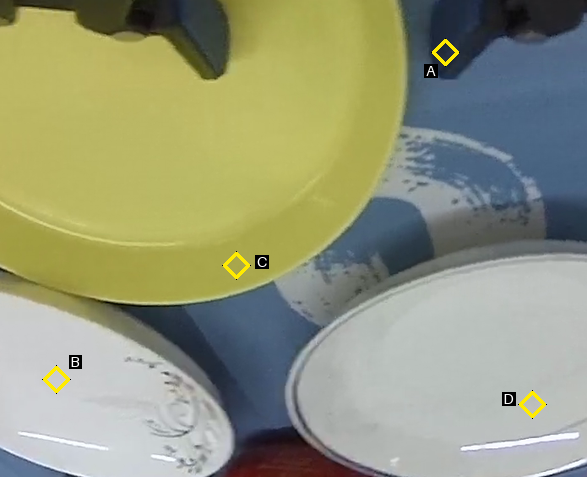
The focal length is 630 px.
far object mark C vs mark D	mark D
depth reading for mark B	31.2 centimeters
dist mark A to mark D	19.7 centimeters
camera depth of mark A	13.0 centimeters
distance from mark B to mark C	16.2 centimeters
